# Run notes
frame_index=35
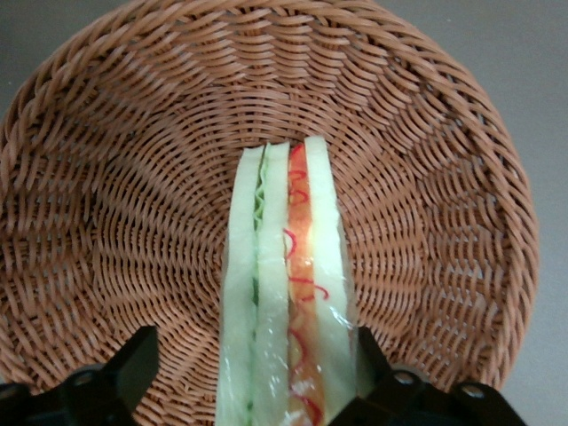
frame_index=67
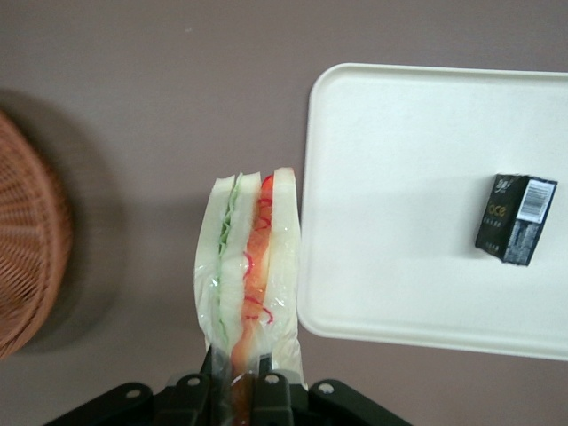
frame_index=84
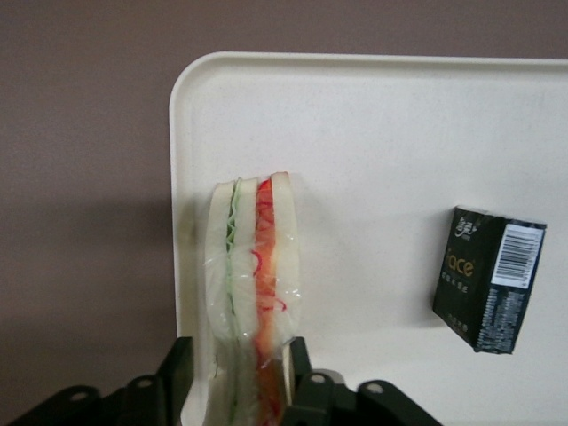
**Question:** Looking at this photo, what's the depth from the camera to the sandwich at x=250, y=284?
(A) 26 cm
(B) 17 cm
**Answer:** (B) 17 cm

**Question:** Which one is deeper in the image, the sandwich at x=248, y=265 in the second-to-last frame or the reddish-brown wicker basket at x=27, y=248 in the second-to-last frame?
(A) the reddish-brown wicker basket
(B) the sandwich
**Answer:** (A) the reddish-brown wicker basket

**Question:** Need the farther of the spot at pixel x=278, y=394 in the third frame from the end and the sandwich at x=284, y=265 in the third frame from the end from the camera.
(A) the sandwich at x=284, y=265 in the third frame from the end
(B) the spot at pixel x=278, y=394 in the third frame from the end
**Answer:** (A) the sandwich at x=284, y=265 in the third frame from the end

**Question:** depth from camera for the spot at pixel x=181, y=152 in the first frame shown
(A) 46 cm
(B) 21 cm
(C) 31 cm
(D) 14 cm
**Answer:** (B) 21 cm

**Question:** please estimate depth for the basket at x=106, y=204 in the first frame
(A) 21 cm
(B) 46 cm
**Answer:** (A) 21 cm

